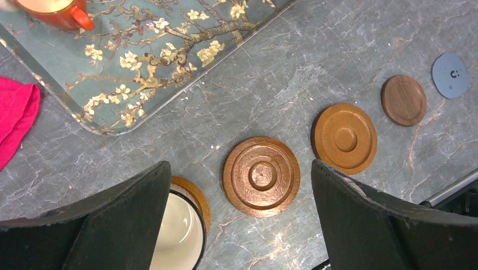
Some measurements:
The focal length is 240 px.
- the dark brown coaster @ x=403, y=98 vs the orange-brown coaster @ x=261, y=171 closer to fingers: orange-brown coaster
